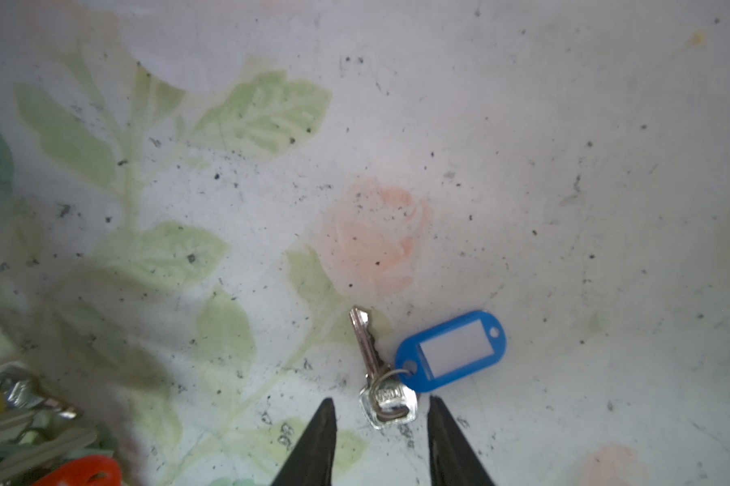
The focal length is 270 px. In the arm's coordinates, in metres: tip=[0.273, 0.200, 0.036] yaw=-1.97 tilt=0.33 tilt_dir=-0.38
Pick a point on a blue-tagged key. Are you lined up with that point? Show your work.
Blue-tagged key: pixel (452, 350)
Where the gripper would land: (378, 370)
Error right in the picture ≈ 0.032 m
Error up in the picture ≈ 0.008 m
Picture right, in the arm's axes = (cos(yaw), sin(yaw)) = (cos(-1.97), sin(-1.97)) = (-0.389, -0.921)
Picture up, in the arm's axes = (-sin(yaw), cos(yaw)) = (0.921, -0.389)
Move = error right · picture right + error up · picture up = 0.032 · (-0.389, -0.921) + 0.008 · (0.921, -0.389) = (-0.005, -0.033) m
Target = tip + move = (0.273, 0.200) + (-0.005, -0.033) = (0.268, 0.167) m
Distance to move = √((-0.005)² + (-0.033)²) = 0.033 m
Lined up (within 0.02 m)? 0.033 ≥ 0.02, so no
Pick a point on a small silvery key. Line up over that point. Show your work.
Small silvery key: pixel (387, 399)
Where the gripper would land: (378, 370)
Error right in the picture ≈ 0.003 m
Error up in the picture ≈ -0.013 m
Picture right, in the arm's axes = (cos(yaw), sin(yaw)) = (cos(-1.97), sin(-1.97)) = (-0.389, -0.921)
Picture up, in the arm's axes = (-sin(yaw), cos(yaw)) = (0.921, -0.389)
Move = error right · picture right + error up · picture up = 0.003 · (-0.389, -0.921) + (-0.013) · (0.921, -0.389) = (-0.013, 0.002) m
Target = tip + move = (0.273, 0.200) + (-0.013, 0.002) = (0.260, 0.202) m
Distance to move = √((-0.013)² + 0.002²) = 0.013 m
Already lined up (within 0.02 m)? 0.013 < 0.02, so yes
